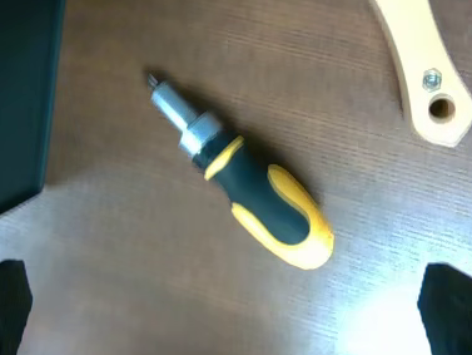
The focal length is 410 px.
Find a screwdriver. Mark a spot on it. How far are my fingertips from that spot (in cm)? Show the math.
Where the fingertips would meet: pixel (223, 283), depth ≈ 9.5 cm
Screwdriver: pixel (273, 206), depth ≈ 17.7 cm
Forward = object depth − fingertip depth = 17.7 − 9.5 = 8.2 cm
Right of the fingertips ≈ 2.2 cm
Down from the fingertips ≈ -0.3 cm
Distance = √(forward² + right² + down²) = √(8.2² + 2.2² + (-0.3)²) = 8.5 cm
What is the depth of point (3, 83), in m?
0.179
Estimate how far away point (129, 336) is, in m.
0.240
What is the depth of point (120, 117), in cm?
21.3
